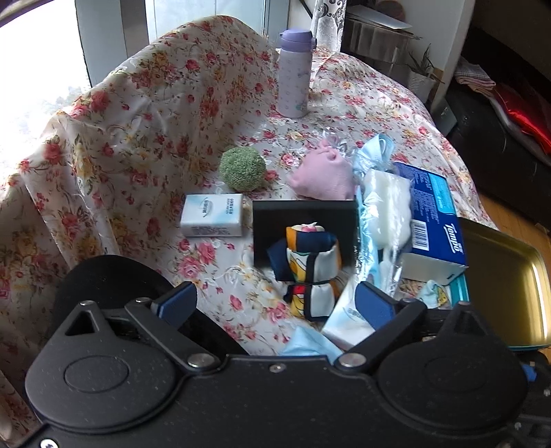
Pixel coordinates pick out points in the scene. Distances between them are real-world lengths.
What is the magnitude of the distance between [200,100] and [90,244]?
0.258 meters

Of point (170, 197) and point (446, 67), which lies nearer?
point (170, 197)

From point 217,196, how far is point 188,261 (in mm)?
90

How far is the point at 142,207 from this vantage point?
0.903ft

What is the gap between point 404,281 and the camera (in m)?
0.295

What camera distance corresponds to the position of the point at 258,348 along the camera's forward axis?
24.3 centimetres

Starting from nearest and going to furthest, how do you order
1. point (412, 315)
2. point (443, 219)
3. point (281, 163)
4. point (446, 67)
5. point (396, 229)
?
point (412, 315) → point (396, 229) → point (443, 219) → point (281, 163) → point (446, 67)

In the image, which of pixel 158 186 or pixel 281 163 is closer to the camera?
pixel 158 186

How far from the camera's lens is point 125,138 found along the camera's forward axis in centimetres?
24.3

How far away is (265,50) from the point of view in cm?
52.2

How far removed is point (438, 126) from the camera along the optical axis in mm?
1020

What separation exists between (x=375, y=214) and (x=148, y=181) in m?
0.255

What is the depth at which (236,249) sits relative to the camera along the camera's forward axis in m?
0.312

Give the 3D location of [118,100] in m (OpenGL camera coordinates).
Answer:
(-0.186, 0.145, -0.234)

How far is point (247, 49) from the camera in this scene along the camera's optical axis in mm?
456

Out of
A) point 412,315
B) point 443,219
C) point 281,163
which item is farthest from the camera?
point 281,163

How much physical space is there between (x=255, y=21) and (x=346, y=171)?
1387 mm

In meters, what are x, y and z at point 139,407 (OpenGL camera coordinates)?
(-0.030, -0.039, -0.039)

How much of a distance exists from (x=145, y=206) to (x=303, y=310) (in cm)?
21.5

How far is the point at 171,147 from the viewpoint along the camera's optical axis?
30.6 centimetres

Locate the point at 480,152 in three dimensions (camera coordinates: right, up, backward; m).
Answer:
(0.927, 0.330, -0.862)

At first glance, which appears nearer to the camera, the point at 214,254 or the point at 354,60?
the point at 214,254

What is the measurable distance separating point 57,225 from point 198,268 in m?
0.171
